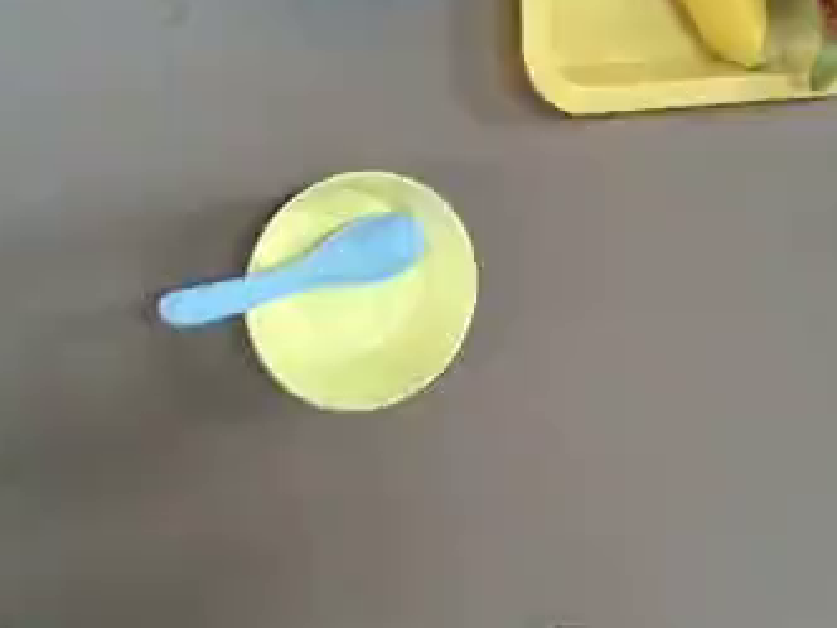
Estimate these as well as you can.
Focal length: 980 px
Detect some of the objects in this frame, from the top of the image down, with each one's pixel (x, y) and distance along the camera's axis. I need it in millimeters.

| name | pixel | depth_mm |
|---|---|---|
| blue spoon | [366, 250] | 497 |
| yellow bowl | [369, 346] | 524 |

